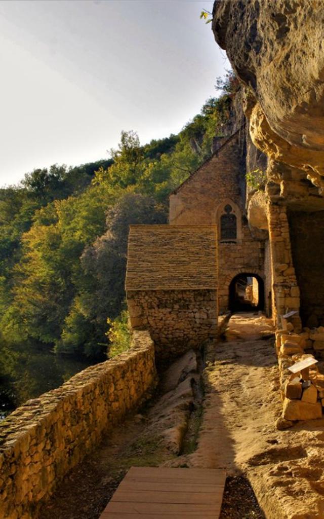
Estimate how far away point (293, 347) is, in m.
8.516
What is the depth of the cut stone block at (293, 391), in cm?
675.4
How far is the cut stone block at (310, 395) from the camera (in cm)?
663.7
